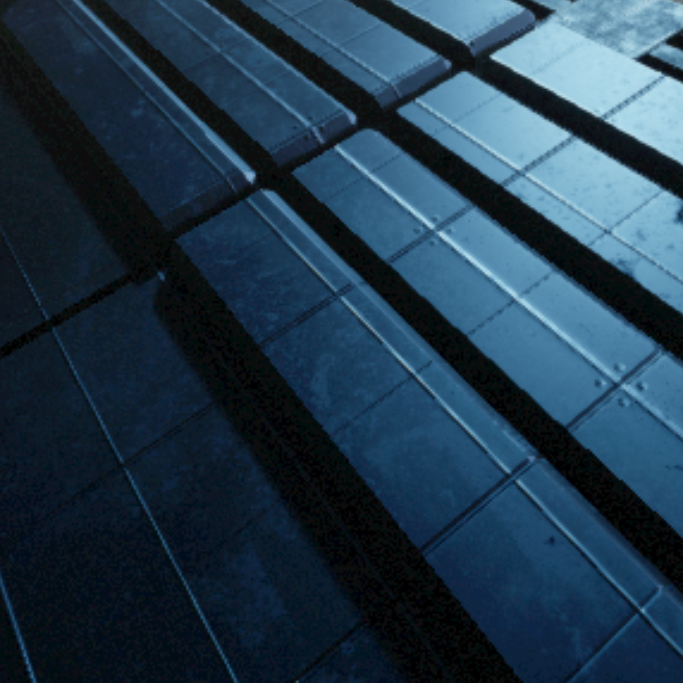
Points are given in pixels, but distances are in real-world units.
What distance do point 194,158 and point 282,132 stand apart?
0.69m

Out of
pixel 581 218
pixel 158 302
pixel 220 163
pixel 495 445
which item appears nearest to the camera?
pixel 495 445

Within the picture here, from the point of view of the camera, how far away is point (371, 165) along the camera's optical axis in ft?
17.1

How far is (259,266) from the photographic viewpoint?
486 cm

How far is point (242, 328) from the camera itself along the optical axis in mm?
4607

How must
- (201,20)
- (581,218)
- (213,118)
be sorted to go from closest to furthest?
(581,218) < (213,118) < (201,20)

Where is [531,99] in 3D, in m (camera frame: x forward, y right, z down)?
(5.44, 1.43, -1.83)

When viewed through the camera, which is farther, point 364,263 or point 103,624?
point 364,263

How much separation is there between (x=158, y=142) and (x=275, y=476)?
2.94m

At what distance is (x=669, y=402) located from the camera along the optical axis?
12.5 ft

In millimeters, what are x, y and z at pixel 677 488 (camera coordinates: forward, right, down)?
(3569, 1534, 636)

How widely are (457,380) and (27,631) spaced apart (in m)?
2.41

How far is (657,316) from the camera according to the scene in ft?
13.6

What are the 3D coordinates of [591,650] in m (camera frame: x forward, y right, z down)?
(3.29, 1.01, 1.20)

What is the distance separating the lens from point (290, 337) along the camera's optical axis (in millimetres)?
4486

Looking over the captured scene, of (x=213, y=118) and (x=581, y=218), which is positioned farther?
(x=213, y=118)

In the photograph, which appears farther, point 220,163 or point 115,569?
point 220,163

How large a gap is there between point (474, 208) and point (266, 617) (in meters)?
2.60

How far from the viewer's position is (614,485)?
12.0ft

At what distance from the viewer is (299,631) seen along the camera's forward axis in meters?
3.79

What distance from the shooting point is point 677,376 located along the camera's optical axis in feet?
12.7

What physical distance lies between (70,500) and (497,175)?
126 inches

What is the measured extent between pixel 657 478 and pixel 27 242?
4545 mm
